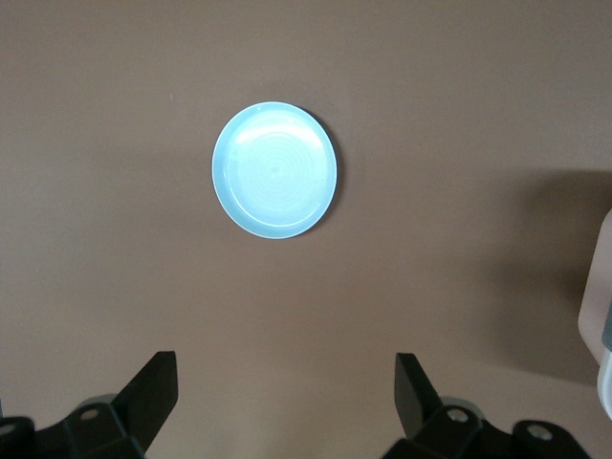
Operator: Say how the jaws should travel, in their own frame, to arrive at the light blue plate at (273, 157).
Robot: Left 40mm / up 137mm / forward 363mm.
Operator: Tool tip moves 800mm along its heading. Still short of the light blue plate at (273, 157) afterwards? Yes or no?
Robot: No.
